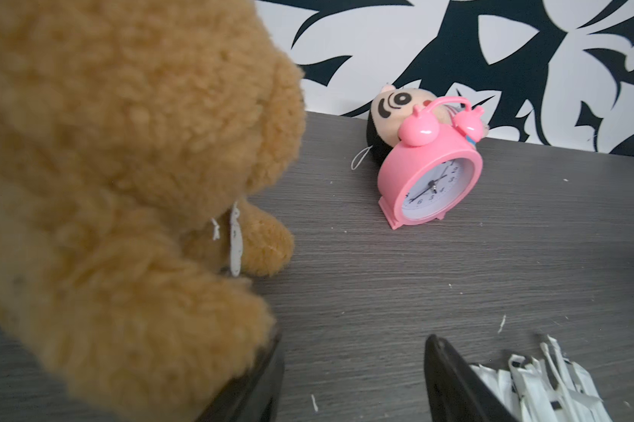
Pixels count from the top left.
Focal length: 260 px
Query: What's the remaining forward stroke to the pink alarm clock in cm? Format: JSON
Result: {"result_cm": 17.3}
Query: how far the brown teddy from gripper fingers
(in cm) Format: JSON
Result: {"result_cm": 9.5}
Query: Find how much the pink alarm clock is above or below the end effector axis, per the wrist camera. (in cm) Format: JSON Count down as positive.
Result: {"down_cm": -0.7}
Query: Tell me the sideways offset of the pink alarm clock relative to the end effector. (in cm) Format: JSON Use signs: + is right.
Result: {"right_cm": 7.8}
